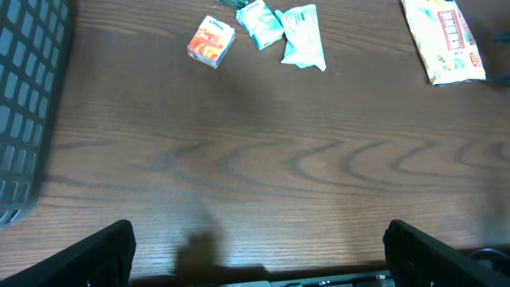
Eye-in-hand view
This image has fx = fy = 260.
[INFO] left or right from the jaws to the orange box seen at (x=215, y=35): left
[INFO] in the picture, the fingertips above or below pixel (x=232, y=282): above
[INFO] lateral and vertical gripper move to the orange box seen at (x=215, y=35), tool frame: 7cm to the left; 5cm up
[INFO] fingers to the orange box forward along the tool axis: 39cm
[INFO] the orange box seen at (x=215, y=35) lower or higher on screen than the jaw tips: higher
